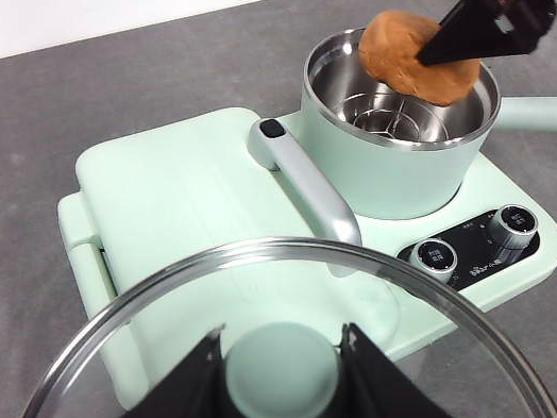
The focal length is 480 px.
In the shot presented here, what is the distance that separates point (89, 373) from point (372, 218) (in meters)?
0.28

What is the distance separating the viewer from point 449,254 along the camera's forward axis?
0.37 meters

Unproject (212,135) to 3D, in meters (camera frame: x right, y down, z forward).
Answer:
(-0.058, -0.064, 0.428)

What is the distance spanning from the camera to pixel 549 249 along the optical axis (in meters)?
0.39

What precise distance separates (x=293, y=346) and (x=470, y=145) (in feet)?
0.97

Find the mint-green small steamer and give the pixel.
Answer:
(401, 132)

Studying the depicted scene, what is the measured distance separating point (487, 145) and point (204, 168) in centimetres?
34.2

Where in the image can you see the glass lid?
(285, 377)

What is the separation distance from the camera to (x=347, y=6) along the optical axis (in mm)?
750

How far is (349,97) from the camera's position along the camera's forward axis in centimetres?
44.4

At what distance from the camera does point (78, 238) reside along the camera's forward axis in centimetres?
36.1

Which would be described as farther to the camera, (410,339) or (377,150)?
(377,150)

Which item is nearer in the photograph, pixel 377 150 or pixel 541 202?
pixel 377 150

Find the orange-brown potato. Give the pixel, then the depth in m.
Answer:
(418, 56), 0.354 m

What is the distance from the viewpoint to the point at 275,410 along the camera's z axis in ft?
0.32

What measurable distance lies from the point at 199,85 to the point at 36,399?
507 millimetres

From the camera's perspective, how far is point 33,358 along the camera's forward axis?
14.80 inches

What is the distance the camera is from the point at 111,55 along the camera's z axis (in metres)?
0.65

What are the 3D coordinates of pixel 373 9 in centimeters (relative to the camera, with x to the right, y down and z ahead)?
(14.4, -30.3, 74.8)

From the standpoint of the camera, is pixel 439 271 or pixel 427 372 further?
pixel 439 271
